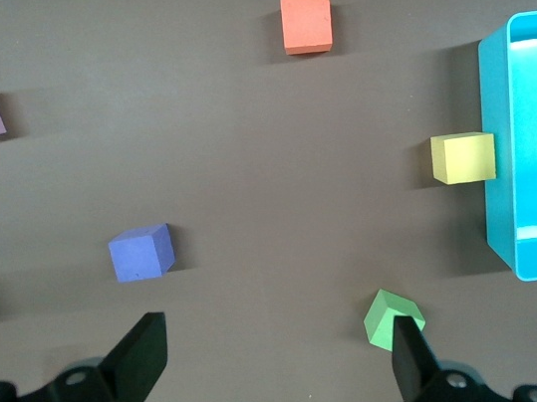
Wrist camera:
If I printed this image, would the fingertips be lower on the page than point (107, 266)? Yes.
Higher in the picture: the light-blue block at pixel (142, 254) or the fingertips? In the picture, the light-blue block at pixel (142, 254) appears higher than the fingertips.
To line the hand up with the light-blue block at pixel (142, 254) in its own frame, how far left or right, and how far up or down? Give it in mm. It's 210 millimetres to the left and 77 millimetres down.
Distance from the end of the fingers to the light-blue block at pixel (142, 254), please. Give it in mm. About 417 millimetres straight-line.
